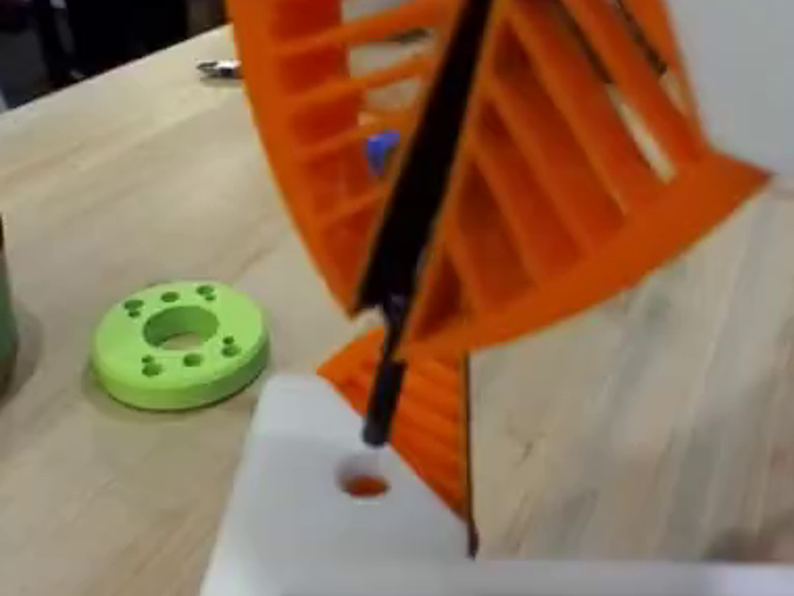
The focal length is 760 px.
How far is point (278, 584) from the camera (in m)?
0.104
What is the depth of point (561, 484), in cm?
36.0
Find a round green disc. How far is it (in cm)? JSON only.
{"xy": [182, 336], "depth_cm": 42.2}
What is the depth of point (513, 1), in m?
0.107
